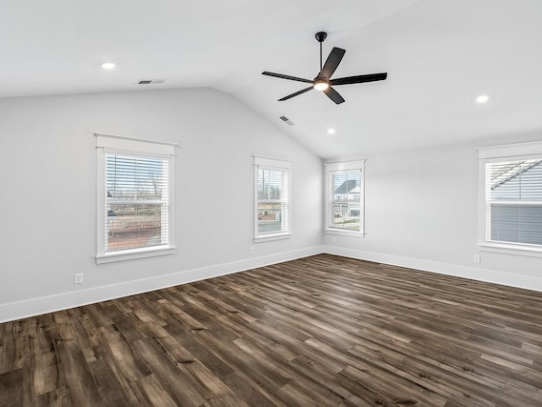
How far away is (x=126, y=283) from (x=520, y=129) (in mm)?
6377

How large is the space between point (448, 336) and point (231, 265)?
3.63 m

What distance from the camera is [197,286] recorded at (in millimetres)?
4764

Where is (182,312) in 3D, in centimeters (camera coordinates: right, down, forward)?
(-108, 133, 368)

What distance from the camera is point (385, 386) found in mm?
2177

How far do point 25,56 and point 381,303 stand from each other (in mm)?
4433

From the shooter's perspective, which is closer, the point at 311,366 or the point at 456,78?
the point at 311,366

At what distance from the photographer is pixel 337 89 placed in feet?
15.1

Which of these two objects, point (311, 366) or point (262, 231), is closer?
point (311, 366)

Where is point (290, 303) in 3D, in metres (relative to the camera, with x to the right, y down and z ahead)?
(0.26, 1.33, 3.95)

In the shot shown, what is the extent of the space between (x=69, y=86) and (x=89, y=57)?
1.06 meters

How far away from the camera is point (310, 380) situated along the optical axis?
7.43 ft

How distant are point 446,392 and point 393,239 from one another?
435 cm

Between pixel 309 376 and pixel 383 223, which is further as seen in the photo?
pixel 383 223

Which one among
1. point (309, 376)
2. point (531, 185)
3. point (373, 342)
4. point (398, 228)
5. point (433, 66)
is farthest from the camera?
point (398, 228)

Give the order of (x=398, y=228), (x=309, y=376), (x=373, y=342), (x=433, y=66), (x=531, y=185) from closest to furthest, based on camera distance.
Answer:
(x=309, y=376) → (x=373, y=342) → (x=433, y=66) → (x=531, y=185) → (x=398, y=228)

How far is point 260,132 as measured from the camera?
241 inches

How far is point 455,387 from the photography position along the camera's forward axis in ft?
7.07

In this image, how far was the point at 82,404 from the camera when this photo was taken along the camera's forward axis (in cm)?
204

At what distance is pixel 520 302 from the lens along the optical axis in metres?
3.94

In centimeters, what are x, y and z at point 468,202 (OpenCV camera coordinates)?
(347, -2, 518)

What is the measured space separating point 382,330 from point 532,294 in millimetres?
2911

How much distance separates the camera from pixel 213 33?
2782 mm
